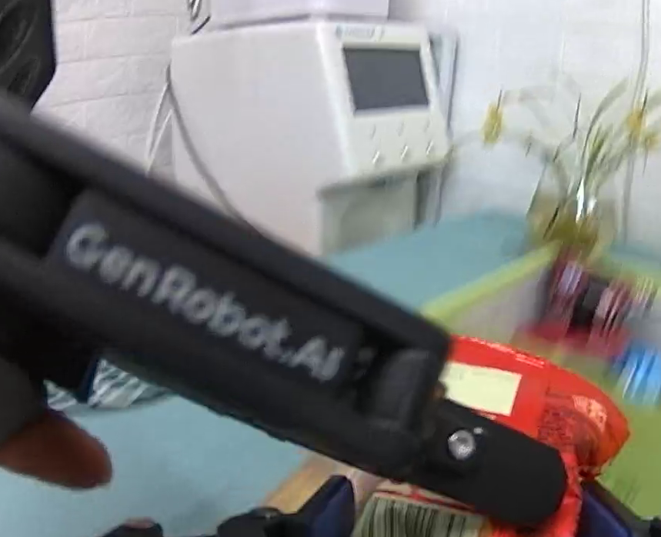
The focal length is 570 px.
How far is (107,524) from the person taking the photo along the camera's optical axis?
26.7 cm

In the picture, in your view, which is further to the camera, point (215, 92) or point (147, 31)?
point (147, 31)

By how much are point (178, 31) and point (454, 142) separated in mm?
599

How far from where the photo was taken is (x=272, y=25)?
2.533ft

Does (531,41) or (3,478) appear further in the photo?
(531,41)

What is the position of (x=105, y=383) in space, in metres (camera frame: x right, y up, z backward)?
(-0.172, -0.079, -0.401)

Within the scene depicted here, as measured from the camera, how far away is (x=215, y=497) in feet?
0.940

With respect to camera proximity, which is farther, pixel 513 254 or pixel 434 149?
pixel 434 149

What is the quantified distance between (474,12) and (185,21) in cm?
57.3

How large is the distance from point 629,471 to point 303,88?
65.3cm

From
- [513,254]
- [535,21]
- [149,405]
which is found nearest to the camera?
[149,405]

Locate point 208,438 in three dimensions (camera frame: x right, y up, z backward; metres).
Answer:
(-0.078, -0.101, -0.337)

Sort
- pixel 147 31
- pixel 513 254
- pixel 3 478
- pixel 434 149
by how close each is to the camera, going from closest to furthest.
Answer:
pixel 3 478 < pixel 513 254 < pixel 434 149 < pixel 147 31

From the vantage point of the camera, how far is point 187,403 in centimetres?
37.5

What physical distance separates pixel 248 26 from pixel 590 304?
2.301 feet

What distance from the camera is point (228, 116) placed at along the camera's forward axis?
0.879m

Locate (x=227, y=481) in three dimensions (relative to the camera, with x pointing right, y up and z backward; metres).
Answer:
(-0.061, -0.114, -0.299)

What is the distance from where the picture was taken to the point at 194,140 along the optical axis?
0.967 metres

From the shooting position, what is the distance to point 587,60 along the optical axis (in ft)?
2.263

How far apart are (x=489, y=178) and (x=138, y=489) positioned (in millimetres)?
705

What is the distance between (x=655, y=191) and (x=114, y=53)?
3.092 feet

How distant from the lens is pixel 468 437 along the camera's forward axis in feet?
0.295

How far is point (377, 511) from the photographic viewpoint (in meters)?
0.117
